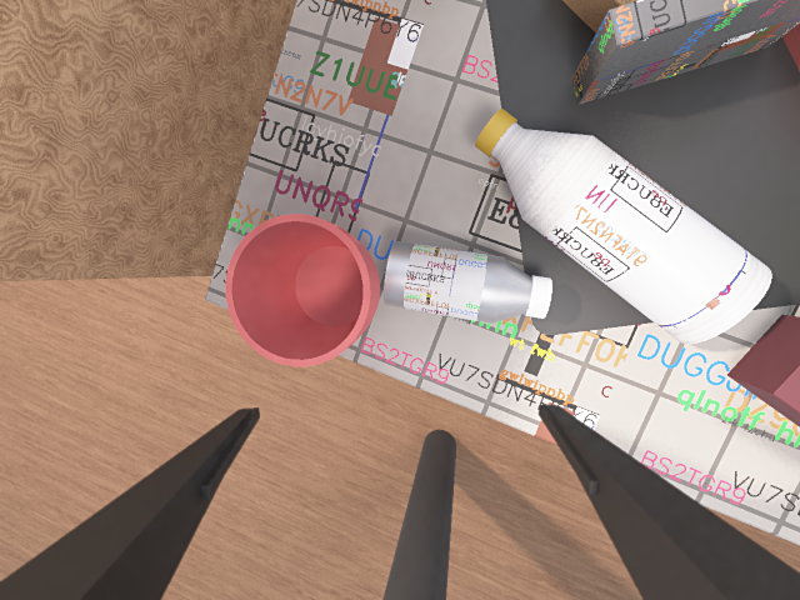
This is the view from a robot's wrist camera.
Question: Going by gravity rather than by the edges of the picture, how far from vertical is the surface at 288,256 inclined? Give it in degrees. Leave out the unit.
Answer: 14

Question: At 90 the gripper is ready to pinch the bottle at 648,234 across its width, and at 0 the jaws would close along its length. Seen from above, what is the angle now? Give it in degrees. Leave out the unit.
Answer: 39

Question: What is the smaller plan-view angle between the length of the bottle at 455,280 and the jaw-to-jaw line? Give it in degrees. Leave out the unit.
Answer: 10

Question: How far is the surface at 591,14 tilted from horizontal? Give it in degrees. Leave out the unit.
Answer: 90

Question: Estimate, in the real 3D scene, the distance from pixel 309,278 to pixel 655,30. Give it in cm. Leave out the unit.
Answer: 28

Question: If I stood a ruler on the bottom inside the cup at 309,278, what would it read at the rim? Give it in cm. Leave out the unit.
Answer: 8

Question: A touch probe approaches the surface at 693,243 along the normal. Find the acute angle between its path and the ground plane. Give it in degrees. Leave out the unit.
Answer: 73

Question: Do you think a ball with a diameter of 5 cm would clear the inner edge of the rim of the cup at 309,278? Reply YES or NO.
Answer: YES

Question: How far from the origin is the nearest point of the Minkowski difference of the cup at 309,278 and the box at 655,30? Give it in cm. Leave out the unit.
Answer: 19

